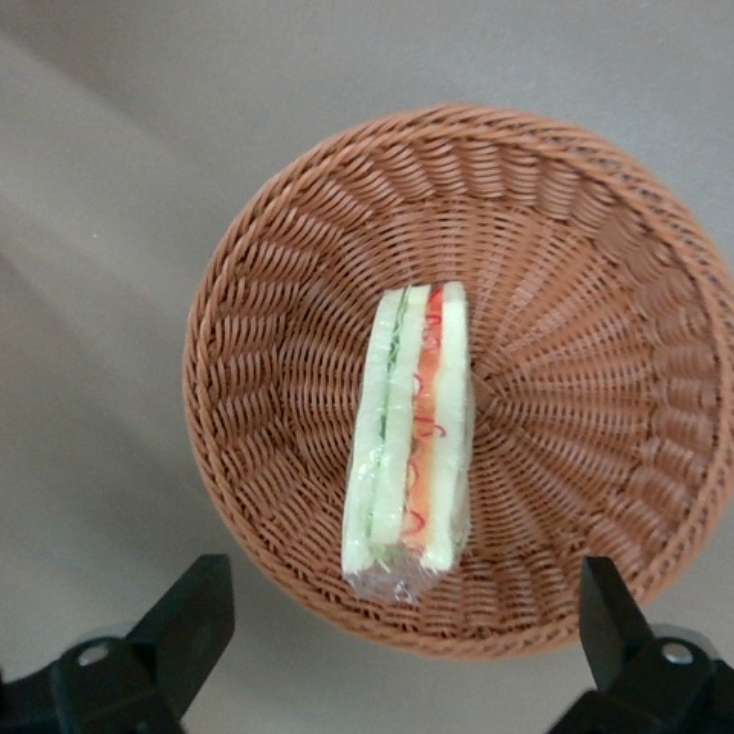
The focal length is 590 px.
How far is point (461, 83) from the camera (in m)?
0.32
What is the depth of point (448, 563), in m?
0.25
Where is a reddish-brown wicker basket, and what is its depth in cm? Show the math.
Position in the image: (612, 352)
Edges: (467, 106), (467, 656)
Size in pixels = 656 - 106 = 550 px
True size ≈ 29.0 cm
Depth = focal length × true size / size in pixels = 590 × 29.0 / 550 = 31.1 cm
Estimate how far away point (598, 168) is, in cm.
27.1
